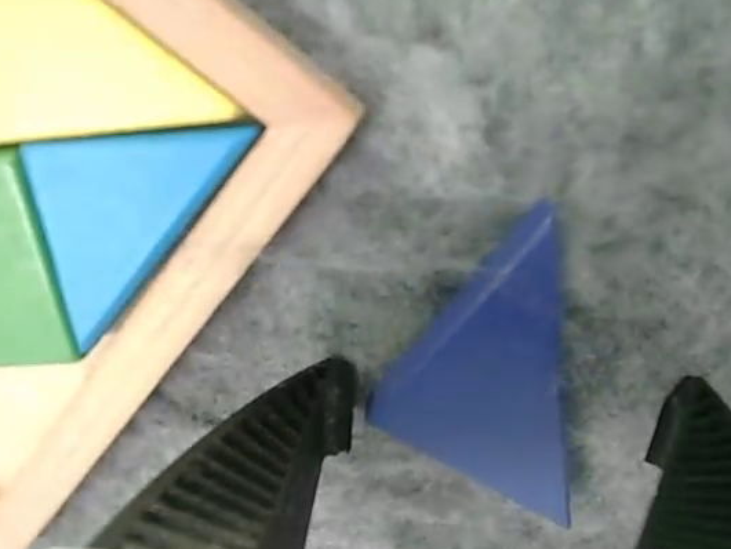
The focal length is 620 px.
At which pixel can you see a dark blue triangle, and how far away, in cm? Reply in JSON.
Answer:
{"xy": [493, 367], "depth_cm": 11.5}

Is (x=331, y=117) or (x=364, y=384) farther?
(x=364, y=384)

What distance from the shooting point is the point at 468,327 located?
0.112 meters

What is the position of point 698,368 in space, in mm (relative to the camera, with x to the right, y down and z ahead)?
(63, 18, 114)

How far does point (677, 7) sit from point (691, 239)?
3.8cm

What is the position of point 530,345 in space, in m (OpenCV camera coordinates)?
(0.030, 0.013, 0.113)

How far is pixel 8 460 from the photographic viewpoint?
0.126 metres

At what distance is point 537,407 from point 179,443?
0.073m

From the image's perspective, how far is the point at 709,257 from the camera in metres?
0.105

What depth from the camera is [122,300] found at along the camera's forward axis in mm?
110

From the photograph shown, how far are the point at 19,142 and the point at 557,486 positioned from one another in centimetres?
11.5

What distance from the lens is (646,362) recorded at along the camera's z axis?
11.5 centimetres

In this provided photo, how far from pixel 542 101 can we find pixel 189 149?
0.055 meters

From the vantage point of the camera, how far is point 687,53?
9.0 cm

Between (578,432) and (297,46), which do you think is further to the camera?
(578,432)

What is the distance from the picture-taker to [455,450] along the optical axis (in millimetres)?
124

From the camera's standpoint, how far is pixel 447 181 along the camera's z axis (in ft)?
0.342

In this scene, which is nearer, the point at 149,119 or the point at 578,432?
the point at 149,119
